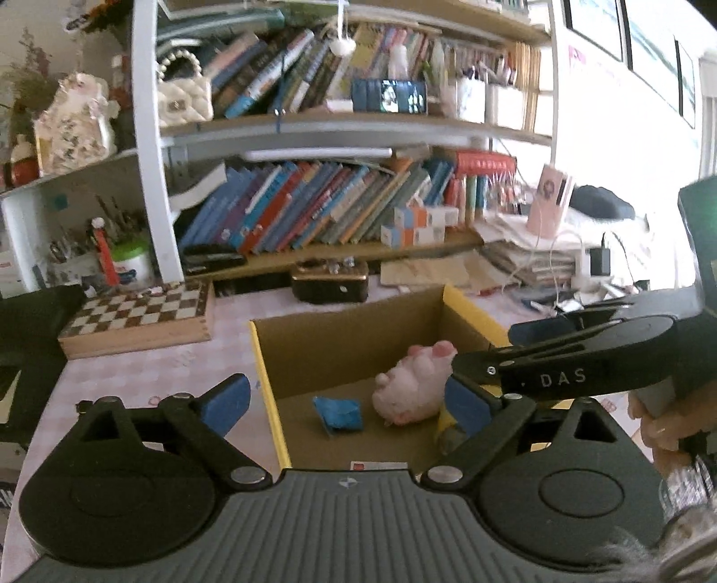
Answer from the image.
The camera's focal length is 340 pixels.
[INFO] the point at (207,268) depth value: 622 mm.
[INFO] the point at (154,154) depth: 464 mm.
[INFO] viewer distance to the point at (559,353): 126 mm.
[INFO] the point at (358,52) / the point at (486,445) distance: 731 mm.
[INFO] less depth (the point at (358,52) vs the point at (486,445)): The point at (486,445).
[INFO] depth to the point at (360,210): 723 mm.
